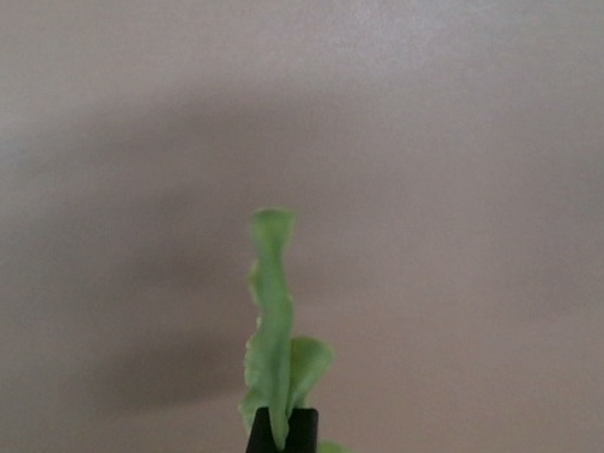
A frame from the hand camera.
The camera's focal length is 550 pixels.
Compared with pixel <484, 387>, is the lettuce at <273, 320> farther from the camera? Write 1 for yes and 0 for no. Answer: 0
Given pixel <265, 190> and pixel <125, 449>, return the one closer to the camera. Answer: Pixel <265, 190>
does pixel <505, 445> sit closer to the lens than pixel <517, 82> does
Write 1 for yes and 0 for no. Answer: 0
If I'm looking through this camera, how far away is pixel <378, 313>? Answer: ~35.9cm
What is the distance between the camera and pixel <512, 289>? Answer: ~35.2cm
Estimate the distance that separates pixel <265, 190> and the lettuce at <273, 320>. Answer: ~17.0cm
